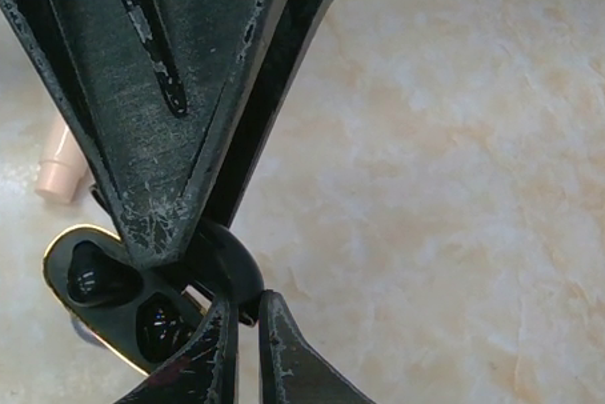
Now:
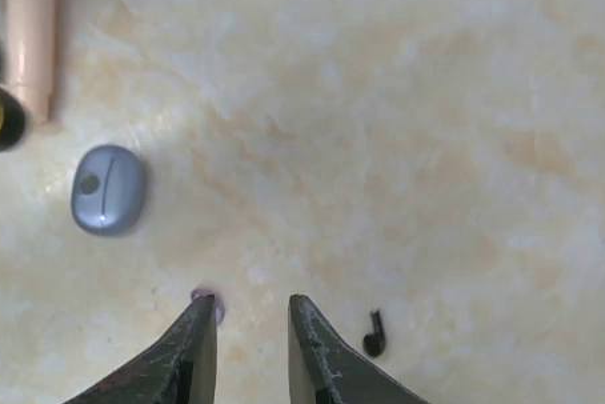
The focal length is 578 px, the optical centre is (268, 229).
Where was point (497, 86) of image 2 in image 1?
[495, 306]
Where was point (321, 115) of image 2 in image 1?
[339, 284]
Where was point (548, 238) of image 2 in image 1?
out of view
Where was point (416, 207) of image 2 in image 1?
[403, 400]
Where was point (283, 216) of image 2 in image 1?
hidden
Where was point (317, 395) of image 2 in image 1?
on the gripper
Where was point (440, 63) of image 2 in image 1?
[452, 269]
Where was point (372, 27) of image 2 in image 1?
[402, 216]
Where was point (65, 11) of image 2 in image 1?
hidden
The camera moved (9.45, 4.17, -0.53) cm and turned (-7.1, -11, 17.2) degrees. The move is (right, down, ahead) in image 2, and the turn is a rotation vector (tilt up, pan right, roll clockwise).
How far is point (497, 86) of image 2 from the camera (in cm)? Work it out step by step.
In image 1: (495, 306)
Lens distortion: small
Corrected for the turn = (495, 306) rotated by (7.1, 11, -17.2) degrees = (637, 144)
Shift in x = 637 - 497 = 140 px
Pixels from centre = 637 - 268 = 369 px
Depth = (focal length · move right - pixels from centre · move ahead) / shift = (578 · 9.45 - 369 · (-0.53)) / 140 = (5462.1 - (-195.57)) / 140 = 5657.67 / 140 = 40.4 cm
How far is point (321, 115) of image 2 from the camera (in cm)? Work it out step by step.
In image 1: (339, 284)
Lens distortion: small
Corrected for the turn = (339, 284) rotated by (7.1, 11, -17.2) degrees = (457, 172)
Shift in x = 457 - 321 = 136 px
Pixels from centre = 457 - 268 = 189 px
Depth = (focal length · move right - pixels from centre · move ahead) / shift = (578 · 9.45 - 189 · (-0.53)) / 136 = (5462.1 - (-100.17)) / 136 = 5562.27 / 136 = 40.9 cm
